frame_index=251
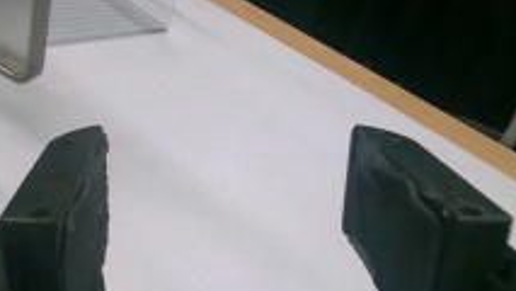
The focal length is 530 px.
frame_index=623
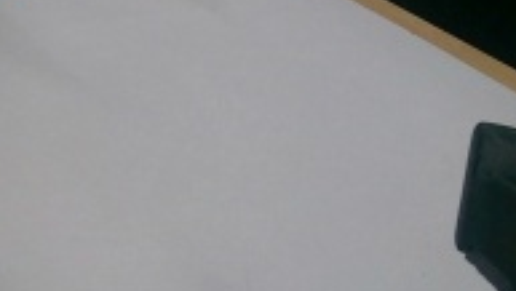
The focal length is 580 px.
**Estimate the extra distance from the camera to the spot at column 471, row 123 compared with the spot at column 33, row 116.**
12.4 cm

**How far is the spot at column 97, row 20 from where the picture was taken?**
36.6 cm

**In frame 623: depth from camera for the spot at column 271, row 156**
30.5 cm

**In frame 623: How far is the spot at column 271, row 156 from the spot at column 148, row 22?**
14.1 cm

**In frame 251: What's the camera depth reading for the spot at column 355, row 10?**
158.1 cm

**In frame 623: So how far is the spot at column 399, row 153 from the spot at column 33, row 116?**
20.1 cm

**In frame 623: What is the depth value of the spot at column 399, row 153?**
34.2 cm

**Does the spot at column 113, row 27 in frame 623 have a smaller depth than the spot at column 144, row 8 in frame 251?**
yes

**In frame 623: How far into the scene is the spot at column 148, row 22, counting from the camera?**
38.1 cm

